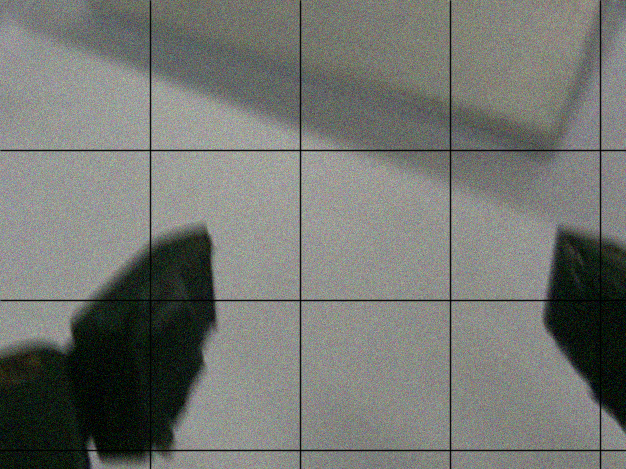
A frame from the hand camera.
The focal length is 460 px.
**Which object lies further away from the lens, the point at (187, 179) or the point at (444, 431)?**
The point at (187, 179)

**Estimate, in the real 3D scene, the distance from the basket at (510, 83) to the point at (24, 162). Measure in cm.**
29.2cm

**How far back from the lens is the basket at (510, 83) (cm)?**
25.2cm

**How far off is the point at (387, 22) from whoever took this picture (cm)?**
30.8cm

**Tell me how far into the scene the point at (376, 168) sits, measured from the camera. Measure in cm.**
24.7cm

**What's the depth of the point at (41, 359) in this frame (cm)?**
6.7cm

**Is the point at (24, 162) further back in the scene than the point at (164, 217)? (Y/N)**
Y

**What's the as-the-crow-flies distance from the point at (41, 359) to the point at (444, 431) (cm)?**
14.1cm

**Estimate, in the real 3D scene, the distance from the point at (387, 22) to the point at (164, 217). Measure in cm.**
19.6cm

